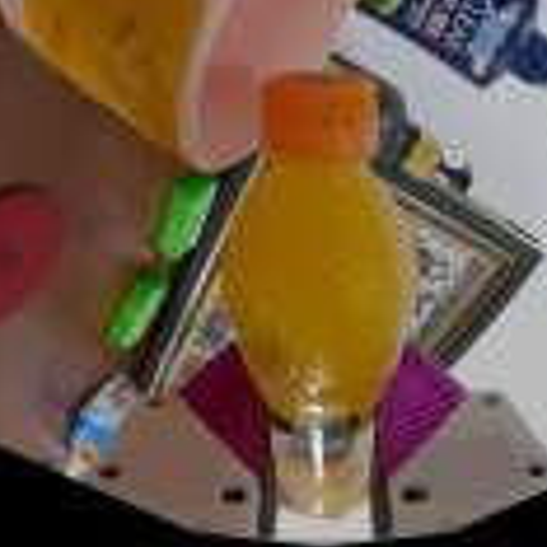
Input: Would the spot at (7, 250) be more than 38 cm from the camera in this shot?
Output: no
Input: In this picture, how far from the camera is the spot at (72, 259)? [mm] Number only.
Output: 260
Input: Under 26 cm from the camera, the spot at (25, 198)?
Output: yes
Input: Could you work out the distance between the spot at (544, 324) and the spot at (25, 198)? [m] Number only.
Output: 0.590
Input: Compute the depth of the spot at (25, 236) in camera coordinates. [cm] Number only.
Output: 19.1
